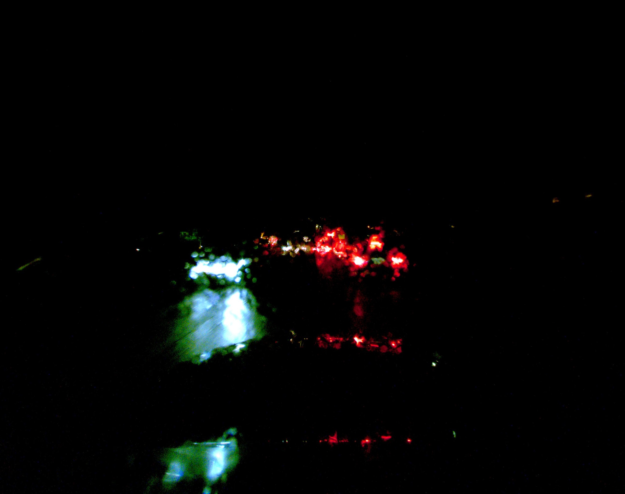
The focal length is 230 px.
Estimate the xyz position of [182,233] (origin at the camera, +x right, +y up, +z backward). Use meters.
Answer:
(-28.36, 2.61, -49.21)

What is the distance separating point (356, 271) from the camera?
9.36 m

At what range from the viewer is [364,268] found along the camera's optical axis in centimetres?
926

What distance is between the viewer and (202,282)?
33.5 feet

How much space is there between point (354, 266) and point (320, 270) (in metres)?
5.25

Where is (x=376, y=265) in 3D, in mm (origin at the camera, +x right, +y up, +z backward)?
(2368, -783, -9271)

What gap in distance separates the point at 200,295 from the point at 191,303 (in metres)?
1.18

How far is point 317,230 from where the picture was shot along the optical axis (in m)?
64.3

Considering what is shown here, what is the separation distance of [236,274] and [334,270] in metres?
6.13

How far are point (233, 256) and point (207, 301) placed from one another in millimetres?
6467

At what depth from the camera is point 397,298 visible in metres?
6.69

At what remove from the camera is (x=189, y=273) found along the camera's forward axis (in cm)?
1361

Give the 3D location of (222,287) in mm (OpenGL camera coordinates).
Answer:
(-4173, -1837, -10383)

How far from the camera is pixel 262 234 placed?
59.0m

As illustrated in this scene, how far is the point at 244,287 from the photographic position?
874cm

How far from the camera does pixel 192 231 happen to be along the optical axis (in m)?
50.3

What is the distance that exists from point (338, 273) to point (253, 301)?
667 cm
